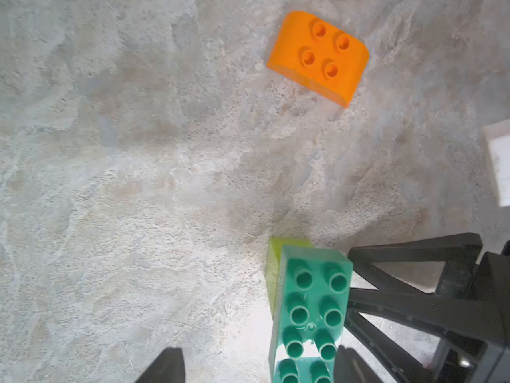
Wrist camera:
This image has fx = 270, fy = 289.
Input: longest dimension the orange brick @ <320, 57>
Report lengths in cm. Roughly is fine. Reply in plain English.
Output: My estimate is 6cm.
